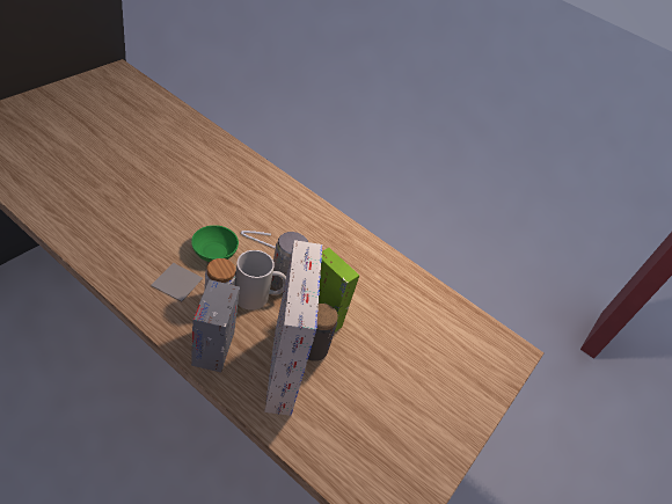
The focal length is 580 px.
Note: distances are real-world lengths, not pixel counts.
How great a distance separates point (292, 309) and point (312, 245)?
15.6 centimetres

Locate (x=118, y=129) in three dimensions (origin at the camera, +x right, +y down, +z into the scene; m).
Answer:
(-0.617, -0.348, 1.650)

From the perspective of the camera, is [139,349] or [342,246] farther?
[139,349]

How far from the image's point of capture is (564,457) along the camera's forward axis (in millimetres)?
1913

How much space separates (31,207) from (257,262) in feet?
1.875

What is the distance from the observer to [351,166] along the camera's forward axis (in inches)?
107.51

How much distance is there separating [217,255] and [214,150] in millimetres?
409

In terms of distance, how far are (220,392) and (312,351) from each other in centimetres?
20.2

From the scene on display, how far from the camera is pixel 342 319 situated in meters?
1.298

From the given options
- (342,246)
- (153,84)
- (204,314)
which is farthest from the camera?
(153,84)

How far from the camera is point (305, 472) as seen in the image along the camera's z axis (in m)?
1.093

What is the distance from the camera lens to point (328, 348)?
4.071 ft

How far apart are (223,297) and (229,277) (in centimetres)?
10.2

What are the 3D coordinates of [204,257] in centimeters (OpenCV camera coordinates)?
(-30.4, 1.3, 134.7)

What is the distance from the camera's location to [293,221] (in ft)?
5.033

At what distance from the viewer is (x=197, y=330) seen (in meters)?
1.103

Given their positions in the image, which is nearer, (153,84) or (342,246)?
(342,246)

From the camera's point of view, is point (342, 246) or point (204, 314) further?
point (342, 246)

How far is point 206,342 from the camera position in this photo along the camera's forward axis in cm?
112.6

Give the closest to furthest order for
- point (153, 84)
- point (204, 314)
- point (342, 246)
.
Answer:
1. point (204, 314)
2. point (342, 246)
3. point (153, 84)

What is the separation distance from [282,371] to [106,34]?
4.273ft

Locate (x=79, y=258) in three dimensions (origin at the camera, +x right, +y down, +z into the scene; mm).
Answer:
(-581, 16, 1320)

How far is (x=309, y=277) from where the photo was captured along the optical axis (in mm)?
1022
